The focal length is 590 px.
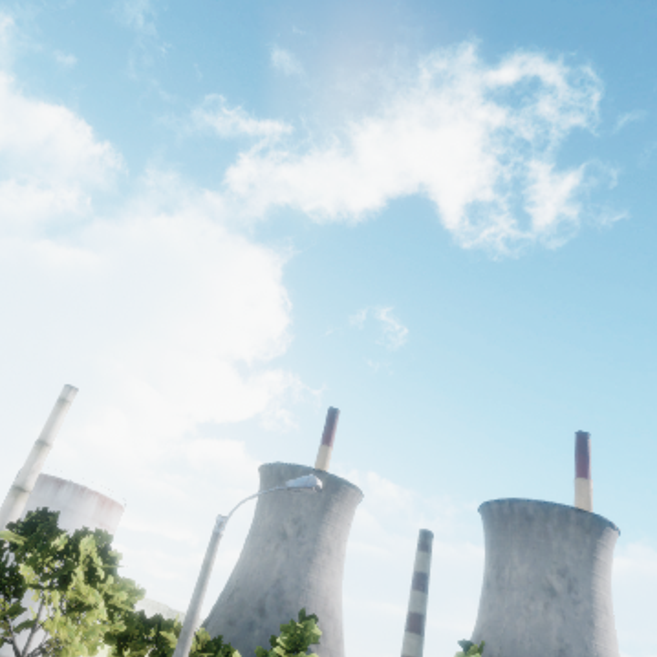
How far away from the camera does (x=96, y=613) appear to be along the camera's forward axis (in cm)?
2678

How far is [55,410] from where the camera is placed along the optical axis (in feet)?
197

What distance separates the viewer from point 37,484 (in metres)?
63.5

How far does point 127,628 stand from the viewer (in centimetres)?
3120

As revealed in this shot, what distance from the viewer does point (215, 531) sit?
14.8 metres

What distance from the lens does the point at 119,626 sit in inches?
1125

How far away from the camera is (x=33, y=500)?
62.5m

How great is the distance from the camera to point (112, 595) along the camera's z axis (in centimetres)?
2848
